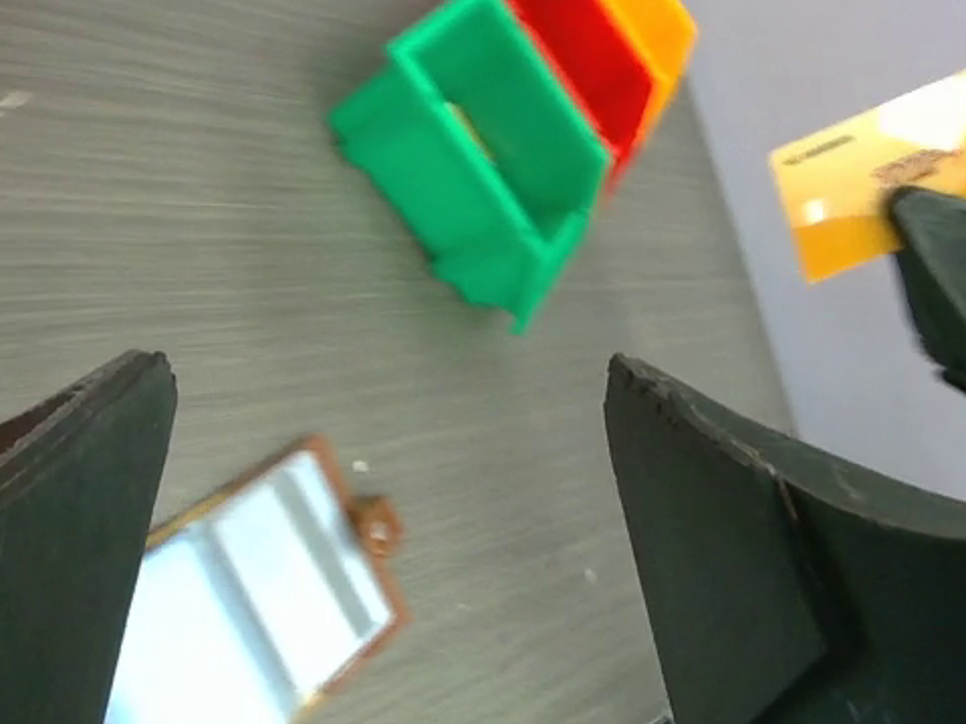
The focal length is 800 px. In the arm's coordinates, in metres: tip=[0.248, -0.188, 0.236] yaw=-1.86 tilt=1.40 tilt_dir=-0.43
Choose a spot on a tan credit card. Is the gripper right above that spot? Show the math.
Tan credit card: at (942, 138)
Spot straight below the gripper: (25, 525)
Error right in the image ≈ 0.201 m
Error up in the image ≈ 0.115 m
Image right, in the arm's axes = (cos(yaw), sin(yaw)) = (cos(-1.86), sin(-1.86)) = (-0.285, -0.958)
Image up, in the arm's axes = (-sin(yaw), cos(yaw)) = (0.958, -0.285)
Move = error right × image right + error up × image up = 0.201 × (-0.285, -0.958) + 0.115 × (0.958, -0.285) = (0.053, -0.225) m
Goal = tip + move = (0.248, -0.188) + (0.053, -0.225) = (0.301, -0.413) m
Length of the move = √(0.053² + (-0.225)²) = 0.231 m
Lined up (within 0.02 m)? 0.231 ≥ 0.02, so no
